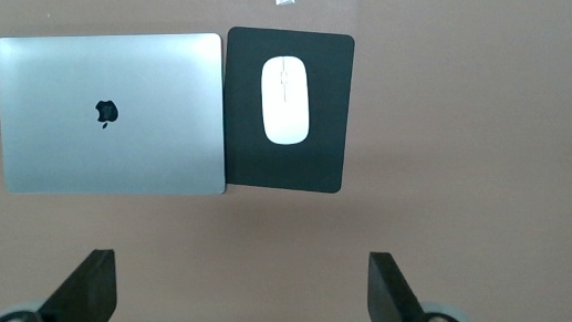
Accounting for perspective, the smaller of the silver laptop and the white mouse is the white mouse.
Which way the silver laptop moves to reach the white mouse, left or right in the image: right.
